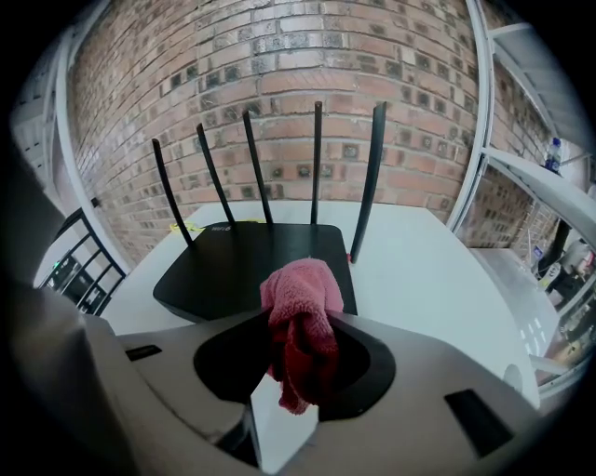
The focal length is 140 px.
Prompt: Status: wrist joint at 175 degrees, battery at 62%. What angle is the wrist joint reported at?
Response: 175 degrees.

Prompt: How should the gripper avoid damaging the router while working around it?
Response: Avoid bumping or bending its antennas.

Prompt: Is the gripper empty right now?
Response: No, it isn't.

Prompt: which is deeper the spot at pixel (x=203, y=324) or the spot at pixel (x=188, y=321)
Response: spot at pixel (x=188, y=321)

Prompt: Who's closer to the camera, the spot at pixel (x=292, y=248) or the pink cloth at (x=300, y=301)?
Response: pink cloth at (x=300, y=301)

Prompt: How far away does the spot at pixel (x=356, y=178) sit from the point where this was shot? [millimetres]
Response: 383

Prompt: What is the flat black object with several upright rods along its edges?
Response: A Wi-Fi router.

